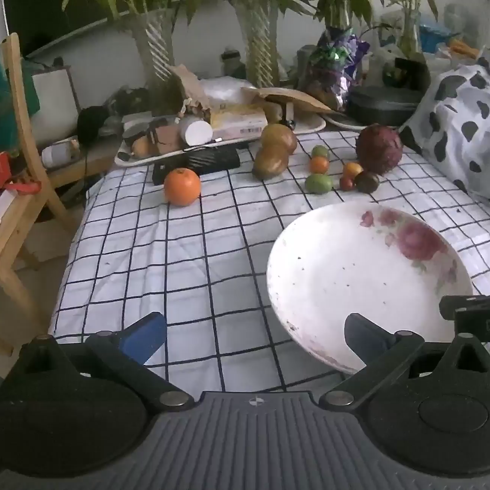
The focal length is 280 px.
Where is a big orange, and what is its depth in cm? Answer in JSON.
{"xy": [182, 187], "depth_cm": 35.1}
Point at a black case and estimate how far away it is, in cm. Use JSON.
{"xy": [197, 162], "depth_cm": 43.8}
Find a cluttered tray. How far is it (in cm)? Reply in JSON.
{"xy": [219, 141], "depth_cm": 48.1}
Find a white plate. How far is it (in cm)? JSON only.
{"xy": [337, 274], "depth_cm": 27.0}
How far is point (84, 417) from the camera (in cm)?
4.6
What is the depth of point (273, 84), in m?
0.563
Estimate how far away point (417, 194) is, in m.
0.358
